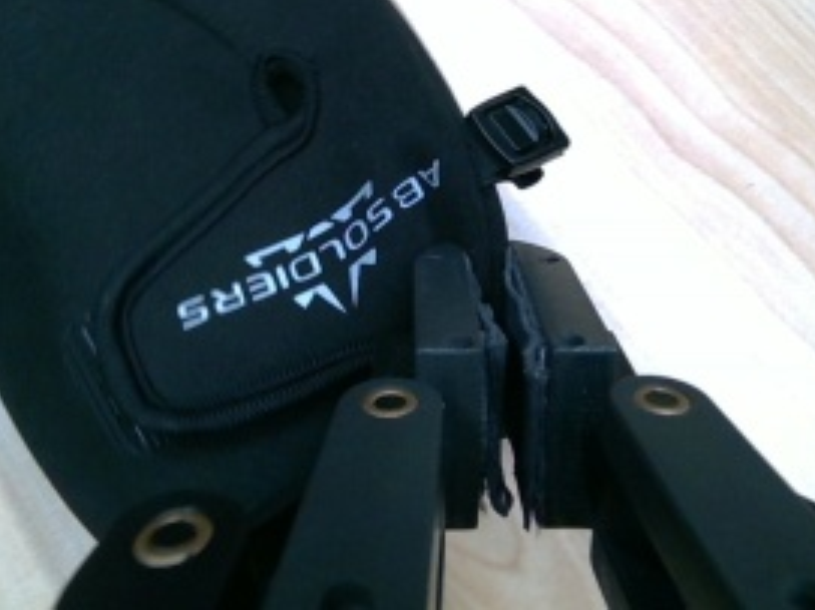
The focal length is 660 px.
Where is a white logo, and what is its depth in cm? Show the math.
Position in the image: (293, 265)
Edges: (302, 231), (349, 308)
Size in the image = √((349 − 302)² + (308 − 231)²) = 90 px
Physical size ≈ 1.4 cm
Distance = focal length × physical size ÷ size in the image = 660 × 1.4 ÷ 90 = 10.3 cm
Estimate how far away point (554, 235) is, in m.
0.183
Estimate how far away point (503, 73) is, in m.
0.199
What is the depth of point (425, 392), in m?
0.071
